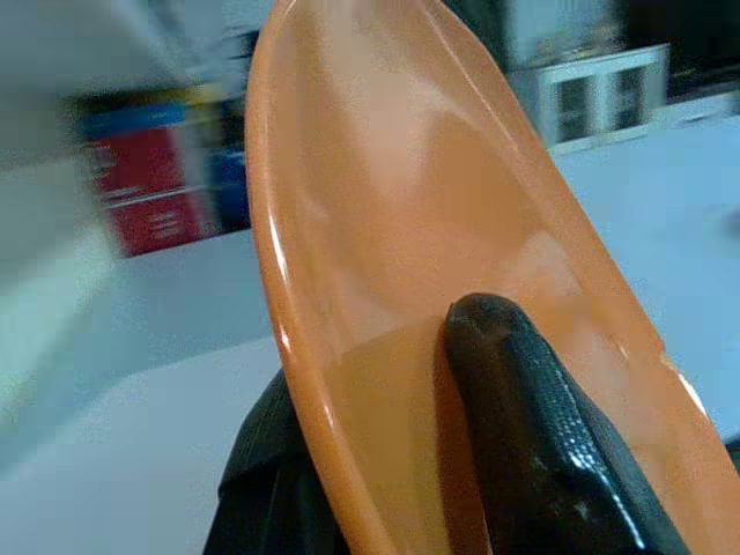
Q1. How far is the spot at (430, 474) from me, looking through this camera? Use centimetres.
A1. About 7.9 cm from the camera.

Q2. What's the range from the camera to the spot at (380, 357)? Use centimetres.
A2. Estimated at 8.5 cm.

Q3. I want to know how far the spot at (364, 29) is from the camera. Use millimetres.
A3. Maybe 125 mm.

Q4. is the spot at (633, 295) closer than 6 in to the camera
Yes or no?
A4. No.

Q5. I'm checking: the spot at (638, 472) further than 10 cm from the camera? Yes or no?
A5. No.

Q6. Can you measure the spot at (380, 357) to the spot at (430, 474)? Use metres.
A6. Around 0.021 m, point to point.

